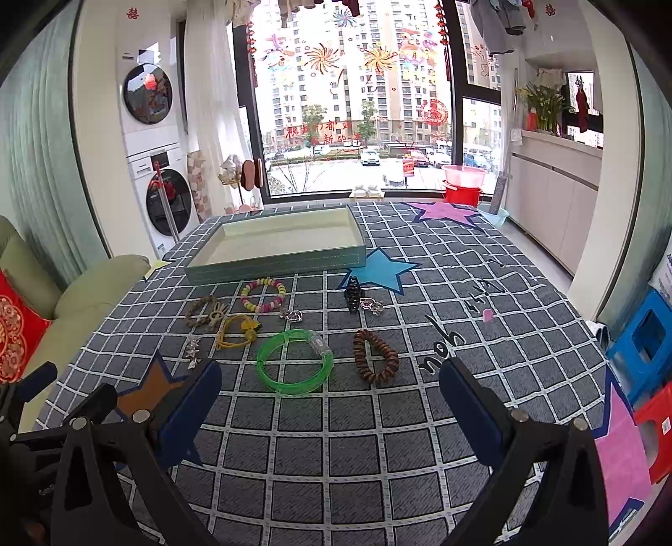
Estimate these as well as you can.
Measure the straight-line distance from point 243,103 to point 289,330.
[A] 1287 millimetres
[B] 3964 millimetres
[C] 2258 millimetres
[D] 733 millimetres
Answer: [C] 2258 millimetres
Is the gap between the camera and point 218,219 smaller than 1100 millimetres?
[A] Yes
[B] No
Answer: [A] Yes
dist point 218,219 to point 423,228?
[A] 304 millimetres
[B] 532 millimetres
Answer: [B] 532 millimetres
